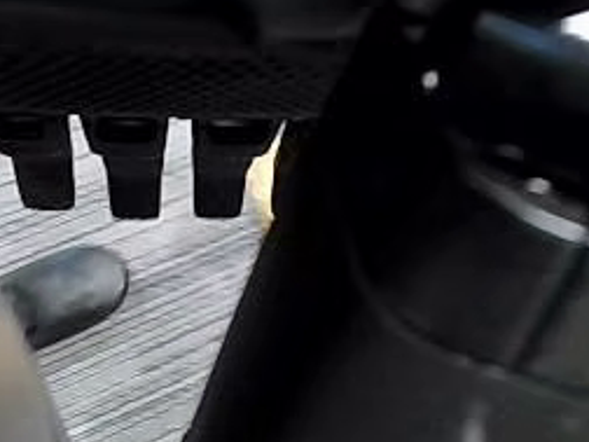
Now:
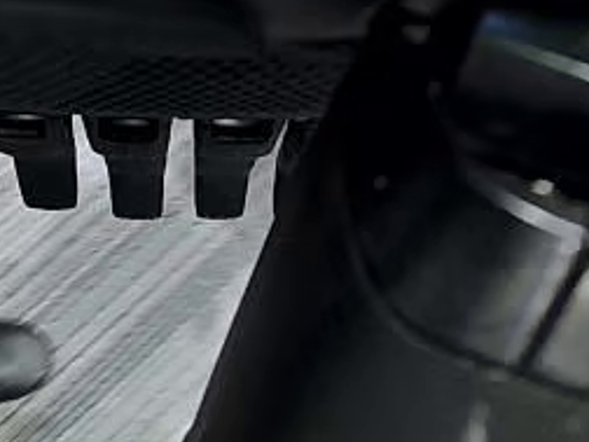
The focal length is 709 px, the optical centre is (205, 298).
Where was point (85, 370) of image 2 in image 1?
out of view
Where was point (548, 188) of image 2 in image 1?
on the gripper
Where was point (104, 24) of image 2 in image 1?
on the gripper
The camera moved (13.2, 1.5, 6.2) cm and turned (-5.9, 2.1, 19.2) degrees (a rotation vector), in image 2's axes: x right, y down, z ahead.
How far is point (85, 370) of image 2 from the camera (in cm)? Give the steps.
In image 1: out of view, so can't triangulate
Estimated depth ≈ 59.8 cm
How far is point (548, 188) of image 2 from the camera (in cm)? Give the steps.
In image 1: it moves with the camera, so can't triangulate
Estimated depth ≈ 4.8 cm
